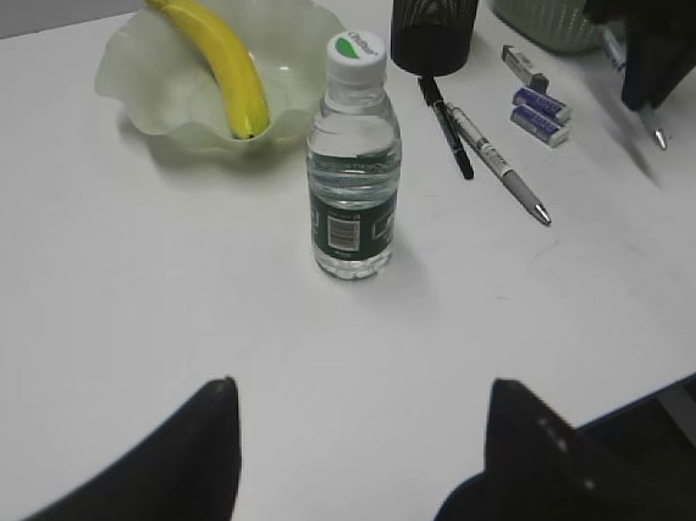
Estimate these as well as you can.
Would the bottle turn out too wide for fingers spreading to 3 cm? Reply YES or NO.
YES

which way does the eraser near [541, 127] need to move to get to the banana? left or right?
left

The eraser: which way does the bottle have to move to get there, right or left?
right

Which way does the banana have to go in the picture to reach the eraser? Up or down?
down

Direction check: does moving the barcode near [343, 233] to the banana mean going left or right in the image?
left

vertically in the picture, does the banana go down or up to reach the bottle?
down

Is the barcode down or up from the banana, going by the image?
down

